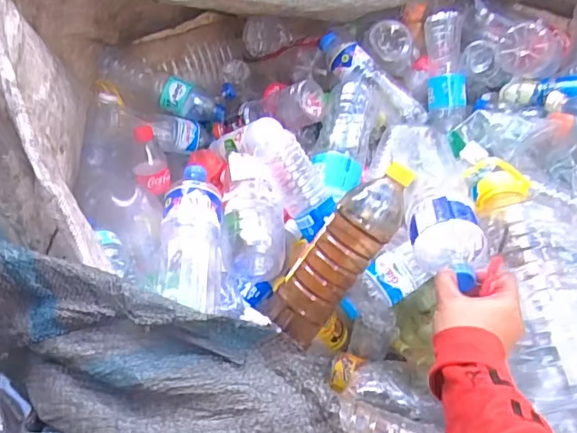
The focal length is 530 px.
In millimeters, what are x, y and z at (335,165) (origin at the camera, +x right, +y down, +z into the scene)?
(65, -71, 755)

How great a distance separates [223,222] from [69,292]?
11.15 inches

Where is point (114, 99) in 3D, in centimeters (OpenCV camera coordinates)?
(-29.0, -19.5, 87.2)

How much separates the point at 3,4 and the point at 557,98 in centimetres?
75.0

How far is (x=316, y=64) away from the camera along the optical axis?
0.88 meters

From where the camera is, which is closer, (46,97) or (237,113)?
(46,97)

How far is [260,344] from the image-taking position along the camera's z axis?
1.340ft

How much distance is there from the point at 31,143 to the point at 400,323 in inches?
20.76

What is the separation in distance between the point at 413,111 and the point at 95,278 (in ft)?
1.82

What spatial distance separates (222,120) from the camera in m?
0.88

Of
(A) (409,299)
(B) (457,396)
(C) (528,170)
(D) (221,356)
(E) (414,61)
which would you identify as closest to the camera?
(D) (221,356)

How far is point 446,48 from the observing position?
84.9 centimetres

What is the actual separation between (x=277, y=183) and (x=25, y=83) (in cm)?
33.4

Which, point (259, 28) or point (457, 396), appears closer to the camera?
point (457, 396)

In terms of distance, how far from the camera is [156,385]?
379mm

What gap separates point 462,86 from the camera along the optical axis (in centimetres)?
85.8

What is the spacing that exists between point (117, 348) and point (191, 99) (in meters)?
0.55

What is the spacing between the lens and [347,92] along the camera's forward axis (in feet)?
2.63

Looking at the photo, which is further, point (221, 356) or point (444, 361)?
point (444, 361)

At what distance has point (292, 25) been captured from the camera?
95.3 cm

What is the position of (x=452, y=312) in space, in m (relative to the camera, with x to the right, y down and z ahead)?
(0.150, 0.088, 0.503)

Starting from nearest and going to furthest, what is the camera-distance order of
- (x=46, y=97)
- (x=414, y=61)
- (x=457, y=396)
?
(x=457, y=396), (x=46, y=97), (x=414, y=61)

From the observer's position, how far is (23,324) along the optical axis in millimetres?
428
